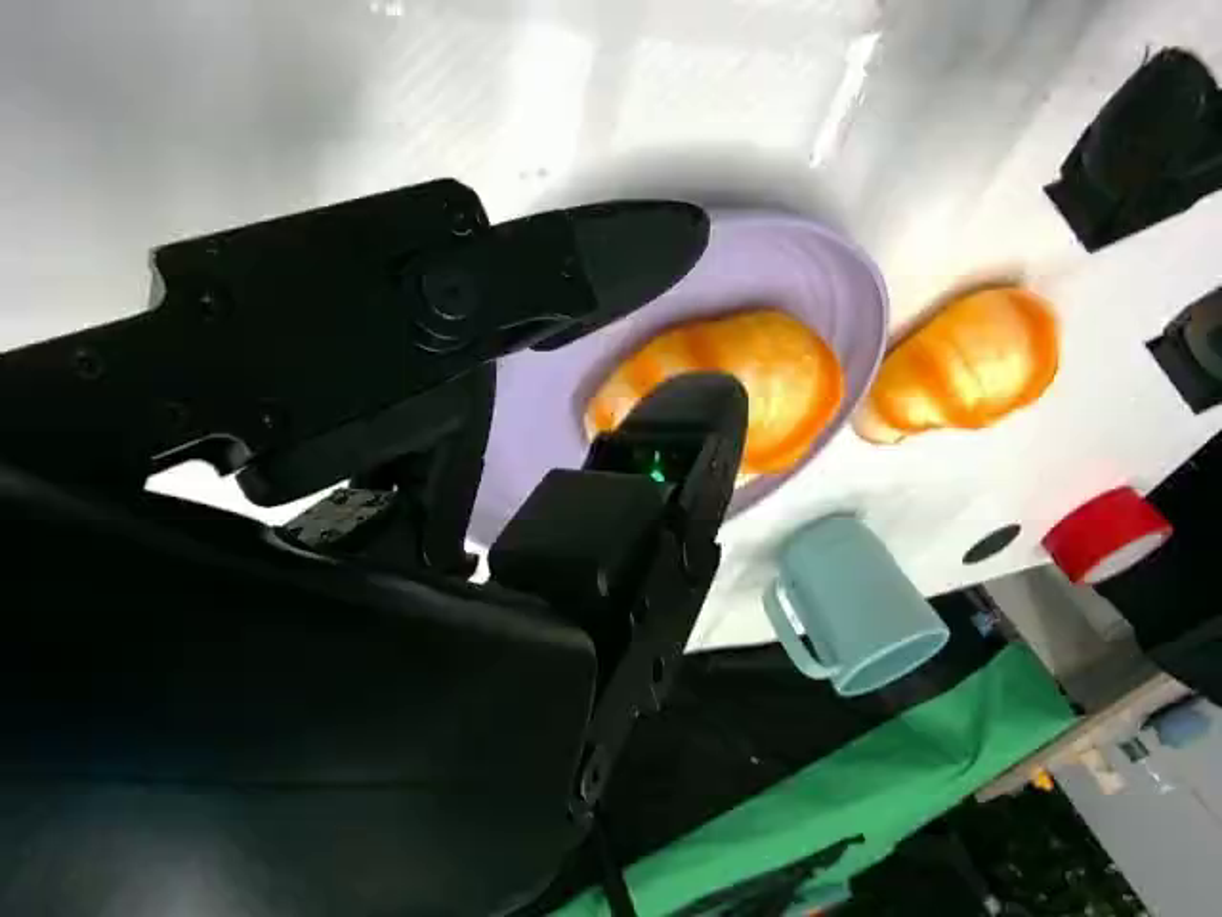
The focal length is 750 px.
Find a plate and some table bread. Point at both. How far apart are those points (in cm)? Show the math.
Plate: pixel (841, 287), depth ≈ 29.5 cm
Table bread: pixel (967, 363), depth ≈ 33.4 cm
Gap in the image plane ≈ 7.3 cm
Depth gap = 33.4 - 29.5 = 3.9 cm
Distance = sqrt(gap in the image plane^2 + depth gap^2) = sqrt(7.3^2 + 3.9^2) = 8.3 cm
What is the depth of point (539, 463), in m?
0.322
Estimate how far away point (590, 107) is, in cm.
21.4
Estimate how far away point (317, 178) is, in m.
0.201
